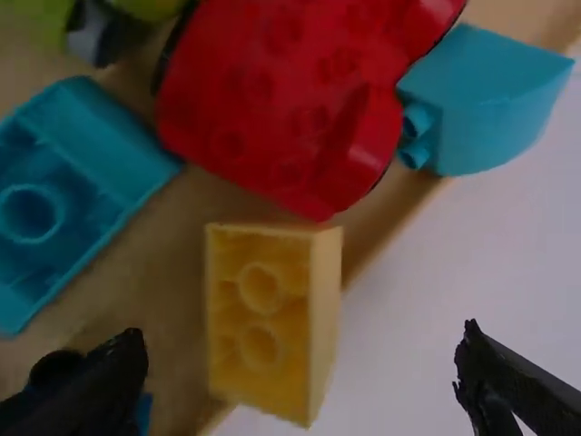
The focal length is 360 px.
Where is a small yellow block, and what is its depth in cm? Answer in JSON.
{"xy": [264, 322], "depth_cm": 8.9}
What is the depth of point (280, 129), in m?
0.087
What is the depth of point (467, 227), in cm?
13.8
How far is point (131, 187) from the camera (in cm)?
8.3
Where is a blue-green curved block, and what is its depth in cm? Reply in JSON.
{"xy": [499, 101], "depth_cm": 8.9}
